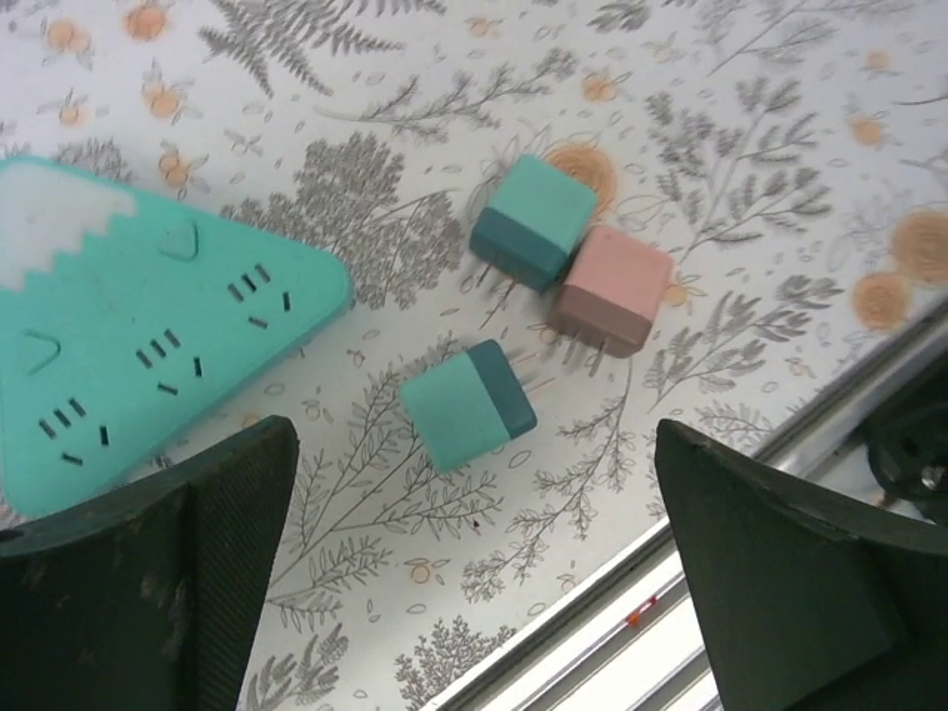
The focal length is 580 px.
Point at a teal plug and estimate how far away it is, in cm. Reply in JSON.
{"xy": [531, 225], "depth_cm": 24.5}
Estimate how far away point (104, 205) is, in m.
0.22
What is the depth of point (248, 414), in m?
0.25
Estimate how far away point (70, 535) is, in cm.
7.4
